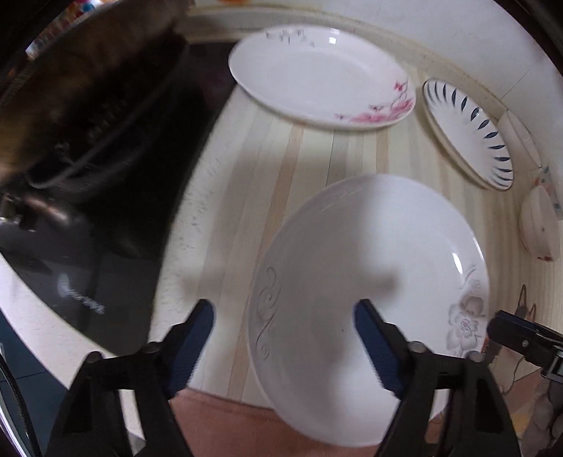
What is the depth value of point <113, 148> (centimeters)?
14.5 cm, roughly.
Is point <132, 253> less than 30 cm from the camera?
yep
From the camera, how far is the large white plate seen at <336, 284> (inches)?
That's 5.4 in.
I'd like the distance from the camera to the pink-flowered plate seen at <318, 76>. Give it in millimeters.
That's 197 mm.
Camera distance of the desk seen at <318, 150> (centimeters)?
About 16.7 cm from the camera.
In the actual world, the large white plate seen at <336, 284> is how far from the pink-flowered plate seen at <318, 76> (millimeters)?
roughly 208 mm
